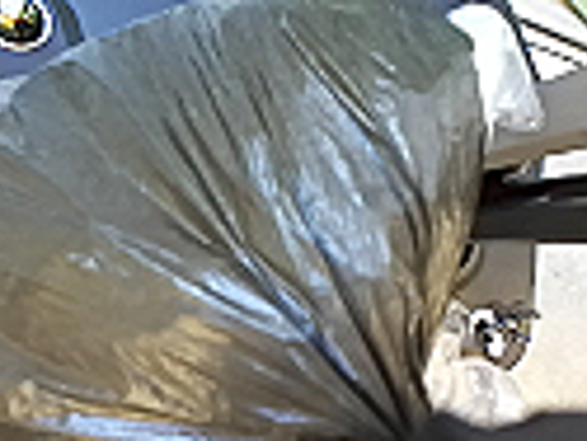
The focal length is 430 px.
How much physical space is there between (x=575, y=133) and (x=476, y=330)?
36.9cm

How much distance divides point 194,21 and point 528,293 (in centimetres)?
50.7

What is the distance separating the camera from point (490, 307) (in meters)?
0.50

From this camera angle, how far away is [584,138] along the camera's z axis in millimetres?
177

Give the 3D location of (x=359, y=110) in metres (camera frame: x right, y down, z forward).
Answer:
(0.022, -0.036, 0.139)

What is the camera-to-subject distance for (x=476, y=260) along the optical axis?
0.50 metres

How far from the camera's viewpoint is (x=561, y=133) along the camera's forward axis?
0.574 ft

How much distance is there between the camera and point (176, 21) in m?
0.16

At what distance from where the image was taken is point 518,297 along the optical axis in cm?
51.1

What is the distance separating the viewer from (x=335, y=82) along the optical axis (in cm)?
14.4

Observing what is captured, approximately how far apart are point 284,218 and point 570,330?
1.03 metres

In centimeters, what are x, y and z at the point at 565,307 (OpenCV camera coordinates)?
(59.4, 19.0, 91.8)

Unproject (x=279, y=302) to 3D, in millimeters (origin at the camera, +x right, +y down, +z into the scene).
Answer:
(-4, 23, 118)

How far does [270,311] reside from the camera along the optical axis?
0.385 ft

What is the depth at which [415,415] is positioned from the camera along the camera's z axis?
11.7 cm
